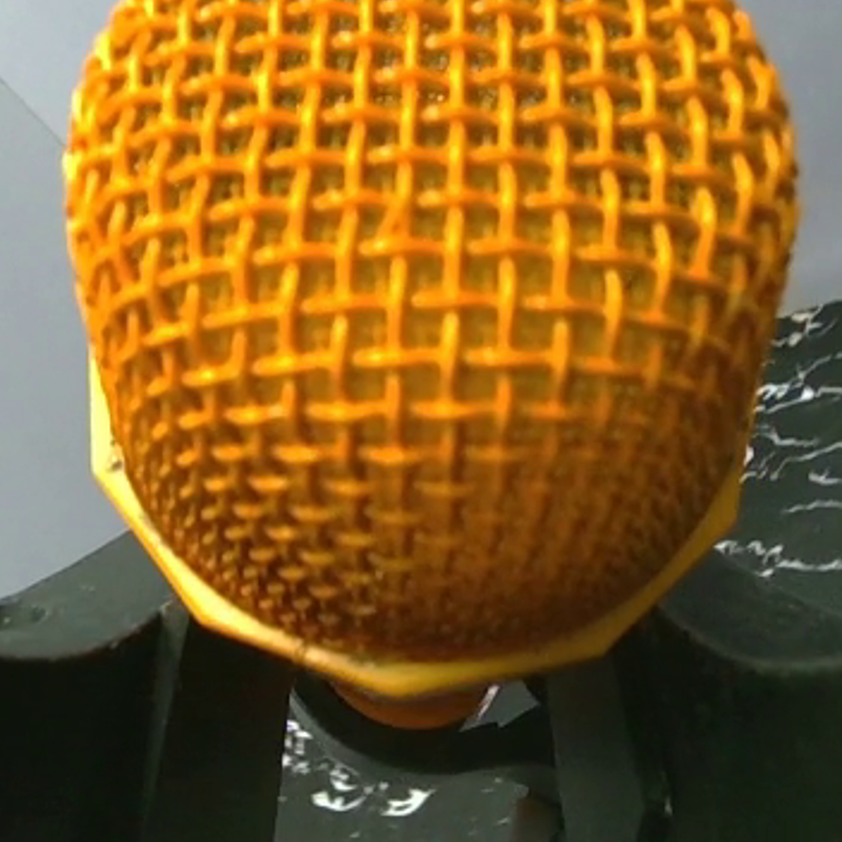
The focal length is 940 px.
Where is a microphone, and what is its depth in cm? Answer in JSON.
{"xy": [431, 156], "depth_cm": 5.3}
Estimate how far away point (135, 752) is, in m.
0.056
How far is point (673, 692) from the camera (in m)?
0.058
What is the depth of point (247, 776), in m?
0.088
